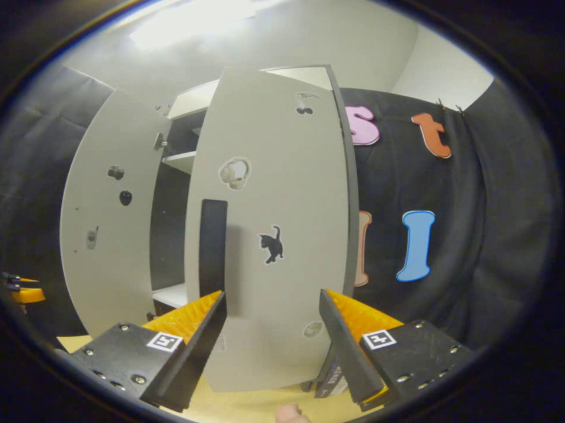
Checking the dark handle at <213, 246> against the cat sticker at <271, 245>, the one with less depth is the dark handle.
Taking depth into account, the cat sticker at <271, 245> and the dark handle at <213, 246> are eighty-three millimetres apart.
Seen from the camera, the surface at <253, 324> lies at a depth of two hundred forty-four millimetres.
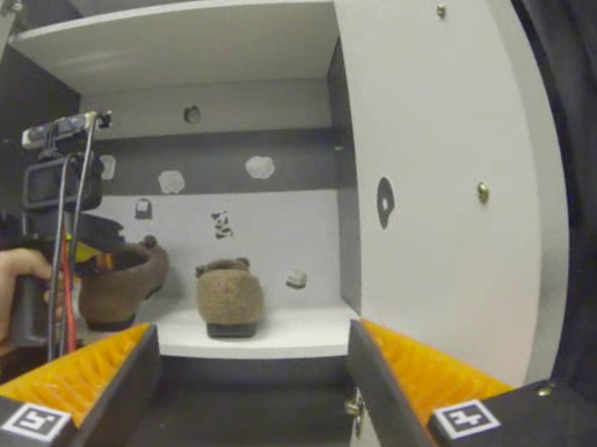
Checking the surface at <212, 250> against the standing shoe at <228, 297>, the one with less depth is the standing shoe at <228, 297>.
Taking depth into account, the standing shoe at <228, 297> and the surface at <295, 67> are four hundred forty-two millimetres apart.
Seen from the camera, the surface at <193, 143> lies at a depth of six hundred thirty-three millimetres.
